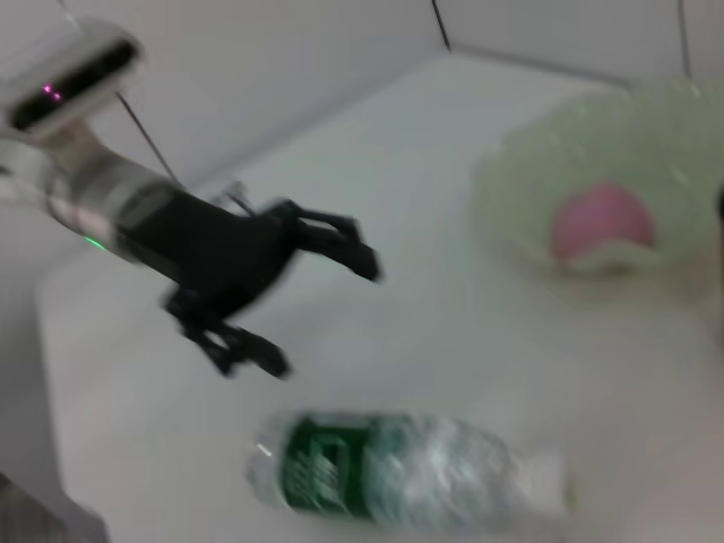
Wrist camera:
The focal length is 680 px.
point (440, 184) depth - 67 centimeters
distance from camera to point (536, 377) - 43 centimeters
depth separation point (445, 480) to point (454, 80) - 52 centimeters
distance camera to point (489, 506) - 33 centimeters
